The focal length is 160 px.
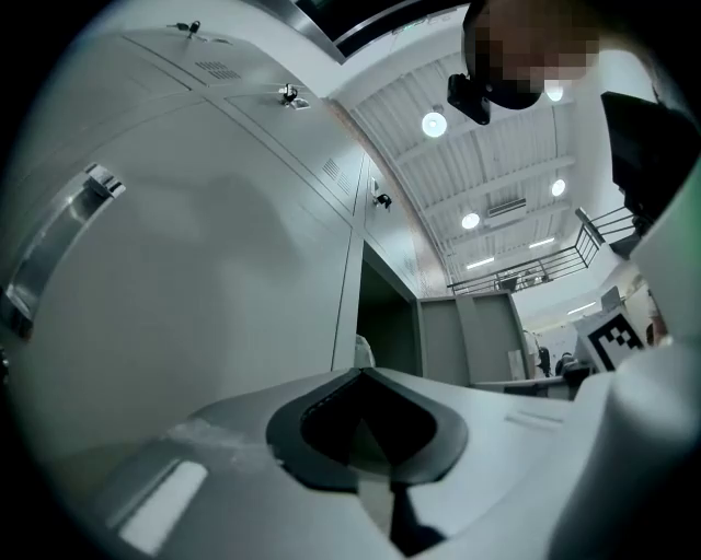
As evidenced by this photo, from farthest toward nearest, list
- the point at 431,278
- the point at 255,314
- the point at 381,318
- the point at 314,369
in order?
the point at 431,278
the point at 381,318
the point at 314,369
the point at 255,314

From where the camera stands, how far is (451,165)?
3192mm

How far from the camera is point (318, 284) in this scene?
156 mm

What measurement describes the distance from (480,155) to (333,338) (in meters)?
5.225

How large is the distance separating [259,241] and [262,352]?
83mm

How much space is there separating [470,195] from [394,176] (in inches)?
87.66

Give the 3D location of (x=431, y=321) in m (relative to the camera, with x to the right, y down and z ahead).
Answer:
(0.192, 0.095, 0.380)

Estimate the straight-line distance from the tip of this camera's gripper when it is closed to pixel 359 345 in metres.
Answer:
0.200

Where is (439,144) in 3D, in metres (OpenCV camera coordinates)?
(1.997, -3.180, 2.890)

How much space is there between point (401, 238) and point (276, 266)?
40.7cm

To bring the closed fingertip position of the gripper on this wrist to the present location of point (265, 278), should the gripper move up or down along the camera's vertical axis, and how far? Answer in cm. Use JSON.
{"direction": "up", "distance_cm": 5.7}

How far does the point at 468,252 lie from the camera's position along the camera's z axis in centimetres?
481.3

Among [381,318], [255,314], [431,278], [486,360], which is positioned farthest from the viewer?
[431,278]

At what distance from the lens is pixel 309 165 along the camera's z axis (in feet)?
0.671

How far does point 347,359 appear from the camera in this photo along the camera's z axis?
0.517 ft

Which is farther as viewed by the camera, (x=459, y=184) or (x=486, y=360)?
(x=459, y=184)

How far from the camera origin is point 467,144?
274.4cm

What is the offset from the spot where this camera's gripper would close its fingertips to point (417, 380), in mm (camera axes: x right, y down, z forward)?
(29, 2, -28)

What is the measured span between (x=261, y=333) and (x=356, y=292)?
0.412 feet

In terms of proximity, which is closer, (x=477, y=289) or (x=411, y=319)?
(x=411, y=319)

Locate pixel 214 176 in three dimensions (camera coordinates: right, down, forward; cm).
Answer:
(-11.0, -8.5, 9.5)

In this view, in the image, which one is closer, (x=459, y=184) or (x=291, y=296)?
(x=291, y=296)

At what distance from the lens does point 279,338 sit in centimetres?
11.0

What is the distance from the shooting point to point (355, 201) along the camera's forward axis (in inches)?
11.35

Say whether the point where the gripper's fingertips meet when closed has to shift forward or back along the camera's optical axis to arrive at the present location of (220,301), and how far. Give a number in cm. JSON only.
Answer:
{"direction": "back", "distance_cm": 2.5}

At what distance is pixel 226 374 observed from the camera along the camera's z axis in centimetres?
7.4

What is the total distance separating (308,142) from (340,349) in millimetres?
312
